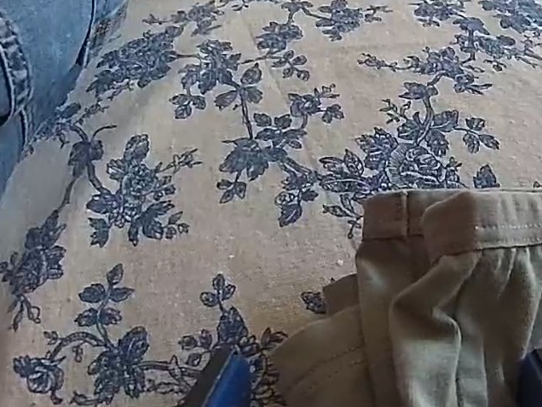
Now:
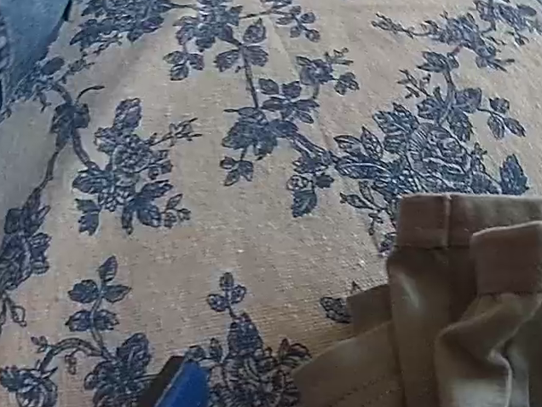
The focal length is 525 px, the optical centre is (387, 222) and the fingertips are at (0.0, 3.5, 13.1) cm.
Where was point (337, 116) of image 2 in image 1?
[322, 141]
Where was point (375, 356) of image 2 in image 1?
[341, 332]
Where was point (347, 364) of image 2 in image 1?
[317, 341]
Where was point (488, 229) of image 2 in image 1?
[431, 207]
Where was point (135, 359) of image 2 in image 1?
[135, 348]
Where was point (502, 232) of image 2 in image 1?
[440, 205]
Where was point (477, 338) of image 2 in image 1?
[423, 299]
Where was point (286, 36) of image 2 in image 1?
[279, 76]
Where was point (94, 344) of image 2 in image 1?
[99, 336]
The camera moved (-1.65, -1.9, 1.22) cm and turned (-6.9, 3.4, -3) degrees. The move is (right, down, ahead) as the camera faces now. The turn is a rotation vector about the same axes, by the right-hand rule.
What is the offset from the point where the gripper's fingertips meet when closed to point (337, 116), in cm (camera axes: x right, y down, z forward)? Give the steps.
In image 1: (322, 141)
Lens distortion: small
With the camera's turn undone = (322, 141) rotated by (6.9, -3.4, 3) degrees = (294, 69)
Disparity in y = 69 − 116 = -47 px
Pixels from centre = 69 − 222 = -153 px
Depth = (focal length × move down − pixels from centre × move ahead) / disparity = (525 × (-1.9) − (-153) × 1.22) / (-47) = (-997.5 − (-186.66)) / (-47) = -810.84 / (-47) = 17.3 cm
Right of the camera = (x − centre x) × depth / focal length = (337 − 387) × 17.3 / 525 = -1.6 cm
Down from the camera = (y − centre y) × depth / focal length = (116 − 222) × 17.3 / 525 = -3.5 cm
Offset = (right, down, depth) − fingertips = (-1.6, -3.5, 17.3) − (0.0, 3.5, 13.1) = (-1.6, -7.0, 4.2) cm
Would closing now pinch that exact spot? no
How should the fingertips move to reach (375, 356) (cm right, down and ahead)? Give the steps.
In image 1: (341, 332)
Lens distortion: small
With the camera's turn undone = (341, 332) rotated by (6.9, -3.4, 3) degrees = (306, 265)
Disparity in y = 265 − 356 = -91 px
Pixels from centre = 265 − 222 = 43 px
Depth = (focal length × move down − pixels from centre × move ahead) / disparity = (525 × (-1.9) − 43 × 1.22) / (-91) = (-997.5 − 52.46) / (-91) = -1049.96 / (-91) = 11.5 cm
Right of the camera = (x − centre x) × depth / focal length = (375 − 387) × 11.5 / 525 = -0.3 cm
Down from the camera = (y − centre y) × depth / focal length = (356 − 222) × 11.5 / 525 = 2.9 cm
Offset = (right, down, depth) − fingertips = (-0.3, 2.9, 11.5) − (0.0, 3.5, 13.1) = (-0.3, -0.6, -1.6) cm
Would closing now pinch that exact spot? yes
